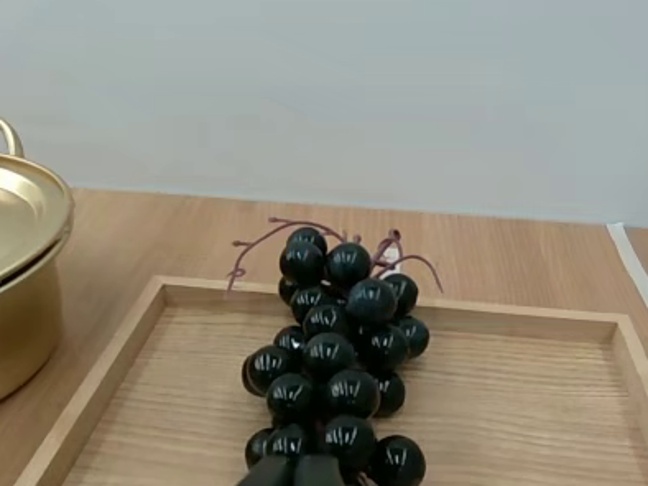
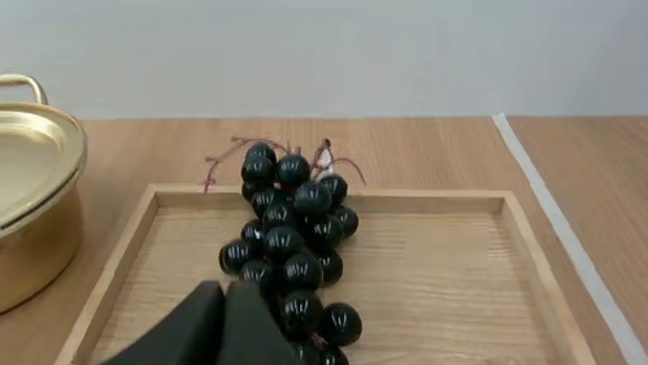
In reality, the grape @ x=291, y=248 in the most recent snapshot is 20 millimeters wide.
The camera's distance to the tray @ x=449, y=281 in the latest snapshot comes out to 301 millimeters.
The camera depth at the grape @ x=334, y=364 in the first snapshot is 251 millimeters.
